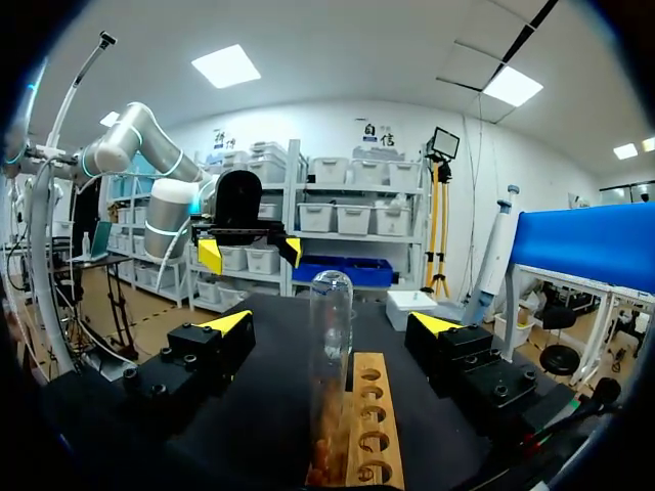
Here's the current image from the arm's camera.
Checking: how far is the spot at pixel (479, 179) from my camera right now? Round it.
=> Roughly 2.2 meters.
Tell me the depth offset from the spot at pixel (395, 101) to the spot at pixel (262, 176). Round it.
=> About -0.4 meters.
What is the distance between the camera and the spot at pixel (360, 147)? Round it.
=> 2.3 meters or so.
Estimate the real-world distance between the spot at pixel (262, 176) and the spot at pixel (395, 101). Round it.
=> Estimated: 1.9 meters.
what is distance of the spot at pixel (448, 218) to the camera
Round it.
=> 2.2 meters or so.
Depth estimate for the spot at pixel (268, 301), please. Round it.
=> Around 0.6 meters.
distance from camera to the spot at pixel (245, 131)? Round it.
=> About 2.4 meters from the camera.
